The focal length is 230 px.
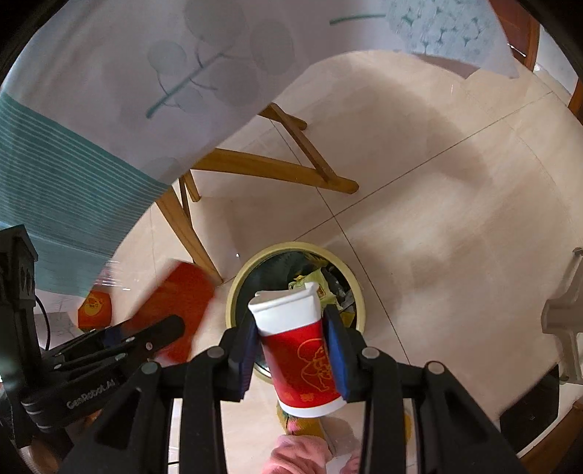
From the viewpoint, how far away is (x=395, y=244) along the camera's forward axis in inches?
20.67

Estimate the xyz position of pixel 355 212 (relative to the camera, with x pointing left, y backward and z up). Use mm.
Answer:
(-172, -589, 68)

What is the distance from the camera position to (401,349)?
0.447 metres

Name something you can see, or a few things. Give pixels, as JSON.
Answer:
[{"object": "red box", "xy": [177, 296]}]

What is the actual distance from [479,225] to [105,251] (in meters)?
0.734

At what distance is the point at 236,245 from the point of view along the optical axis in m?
0.712

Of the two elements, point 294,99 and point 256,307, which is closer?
point 256,307

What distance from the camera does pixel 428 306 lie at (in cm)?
45.0

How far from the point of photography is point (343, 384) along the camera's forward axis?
0.063 metres

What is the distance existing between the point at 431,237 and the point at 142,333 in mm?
592

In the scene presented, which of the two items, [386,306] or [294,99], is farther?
[294,99]

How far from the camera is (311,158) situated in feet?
1.637

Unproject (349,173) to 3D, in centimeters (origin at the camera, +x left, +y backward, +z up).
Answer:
(-16.9, -62.5, 18.5)

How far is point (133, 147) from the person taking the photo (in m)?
0.109

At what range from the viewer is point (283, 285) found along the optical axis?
19.86 inches

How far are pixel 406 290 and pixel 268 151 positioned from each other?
641 mm

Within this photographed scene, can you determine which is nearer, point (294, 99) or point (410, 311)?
point (410, 311)

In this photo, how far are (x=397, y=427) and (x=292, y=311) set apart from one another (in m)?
0.070
